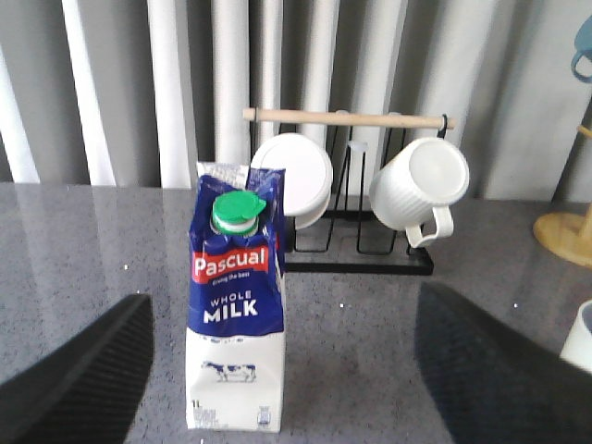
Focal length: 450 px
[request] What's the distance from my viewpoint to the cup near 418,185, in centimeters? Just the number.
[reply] 46.0
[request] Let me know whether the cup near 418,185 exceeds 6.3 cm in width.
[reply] Yes
